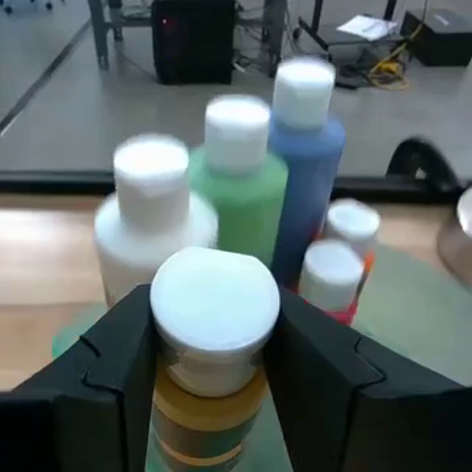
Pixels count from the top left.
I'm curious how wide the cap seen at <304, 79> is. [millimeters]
Roughly 26 mm.
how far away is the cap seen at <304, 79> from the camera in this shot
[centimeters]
About 19.5 cm from the camera.
